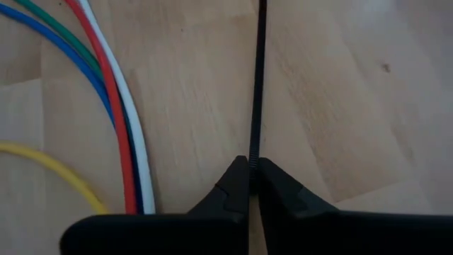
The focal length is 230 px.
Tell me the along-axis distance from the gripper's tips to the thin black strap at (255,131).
6 mm along the approach axis.
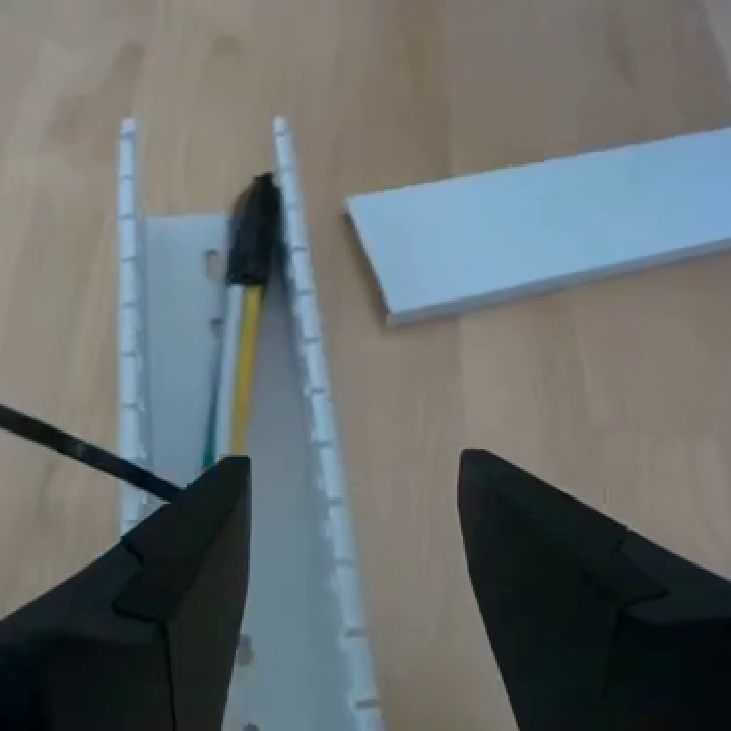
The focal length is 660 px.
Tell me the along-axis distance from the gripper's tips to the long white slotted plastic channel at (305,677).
39 mm along the approach axis.
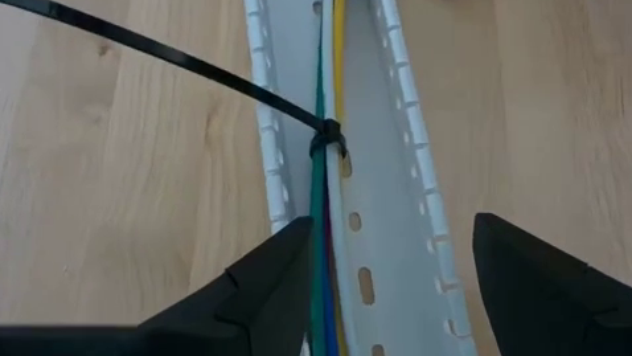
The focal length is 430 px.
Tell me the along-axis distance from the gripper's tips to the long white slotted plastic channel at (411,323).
29 mm along the approach axis.
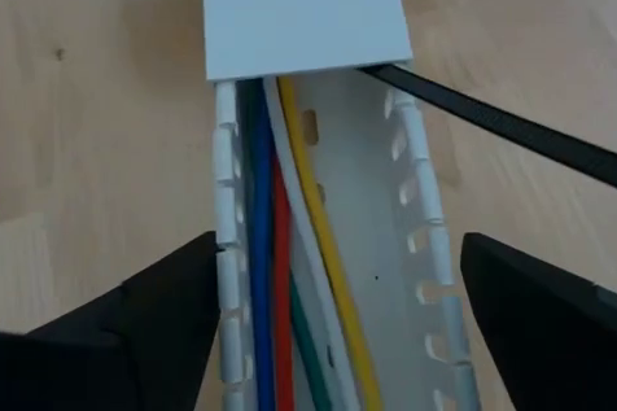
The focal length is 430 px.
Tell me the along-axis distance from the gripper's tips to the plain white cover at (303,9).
21 mm along the approach axis.
